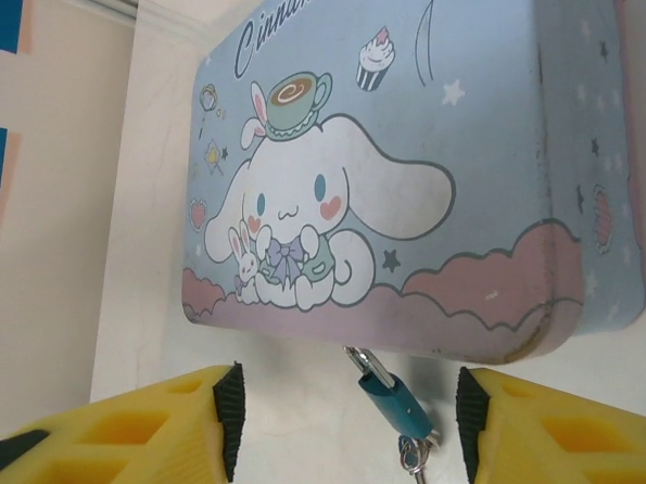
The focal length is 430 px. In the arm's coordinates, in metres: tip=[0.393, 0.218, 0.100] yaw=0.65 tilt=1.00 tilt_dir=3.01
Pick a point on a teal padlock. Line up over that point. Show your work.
Teal padlock: at (384, 389)
Where the gripper would land: (528, 357)
Gap right in the image ≈ -0.042 m
Gap up in the image ≈ -0.013 m
Image right, in the arm's axes = (cos(yaw), sin(yaw)) = (cos(0.65), sin(0.65)) = (0.796, 0.605)
Image up, in the arm's axes = (-sin(yaw), cos(yaw)) = (-0.605, 0.796)
Move = gap right × image right + gap up × image up = -0.042 × (0.796, 0.605) + (-0.013) × (-0.605, 0.796) = (-0.026, -0.036) m
Target = tip + move = (0.393, 0.218) + (-0.026, -0.036) = (0.367, 0.182) m
Distance to move = √((-0.026)² + (-0.036)²) = 0.044 m
Already lined up (within 0.02 m)? 0.044 ≥ 0.02, so no
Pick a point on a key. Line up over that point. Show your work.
Key: at (414, 450)
Where the gripper would land: (528, 357)
Gap right in the image ≈ -0.050 m
Gap up in the image ≈ -0.042 m
Image right, in the arm's axes = (cos(yaw), sin(yaw)) = (cos(0.65), sin(0.65)) = (0.796, 0.605)
Image up, in the arm's axes = (-sin(yaw), cos(yaw)) = (-0.605, 0.796)
Move = gap right × image right + gap up × image up = -0.050 × (0.796, 0.605) + (-0.042) × (-0.605, 0.796) = (-0.014, -0.064) m
Target = tip + move = (0.393, 0.218) + (-0.014, -0.064) = (0.379, 0.154) m
Distance to move = √((-0.014)² + (-0.064)²) = 0.066 m
Already lined up (within 0.02 m)? 0.066 ≥ 0.02, so no
